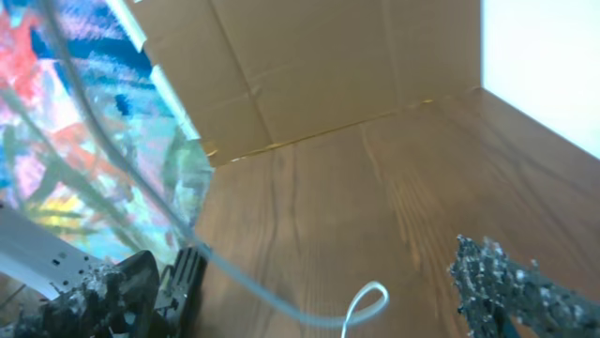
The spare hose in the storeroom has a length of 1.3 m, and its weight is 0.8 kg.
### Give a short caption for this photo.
Thin cord over a brown wooden surface

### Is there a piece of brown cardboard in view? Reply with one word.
Yes

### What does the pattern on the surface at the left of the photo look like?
It has colourful, paint-like splashes of blue, red, green, yellow and pink.

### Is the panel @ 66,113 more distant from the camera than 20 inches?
yes

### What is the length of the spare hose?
1.3 m

